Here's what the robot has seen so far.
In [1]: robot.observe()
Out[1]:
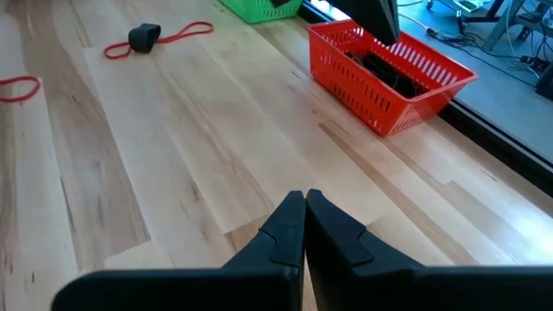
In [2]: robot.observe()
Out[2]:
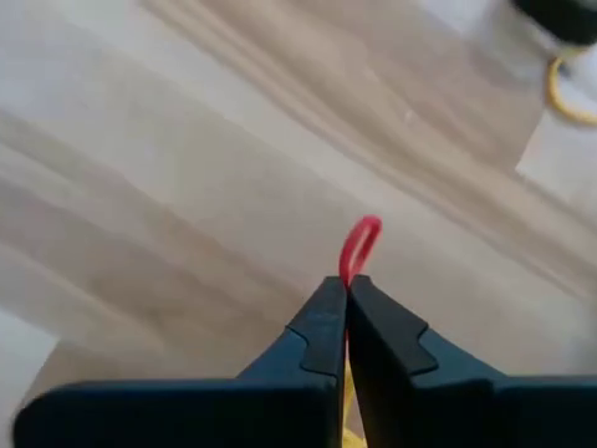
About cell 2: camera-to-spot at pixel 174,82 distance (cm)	14
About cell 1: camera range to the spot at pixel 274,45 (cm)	42
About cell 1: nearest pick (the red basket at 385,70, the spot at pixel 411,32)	red basket at 385,70
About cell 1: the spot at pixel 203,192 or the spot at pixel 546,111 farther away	spot at pixel 546,111
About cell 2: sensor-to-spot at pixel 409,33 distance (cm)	15
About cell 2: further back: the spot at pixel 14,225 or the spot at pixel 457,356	spot at pixel 14,225
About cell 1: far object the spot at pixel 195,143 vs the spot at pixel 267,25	spot at pixel 267,25
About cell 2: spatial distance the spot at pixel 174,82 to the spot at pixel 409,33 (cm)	9
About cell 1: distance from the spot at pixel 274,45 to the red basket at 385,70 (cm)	15
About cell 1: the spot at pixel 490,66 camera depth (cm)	236
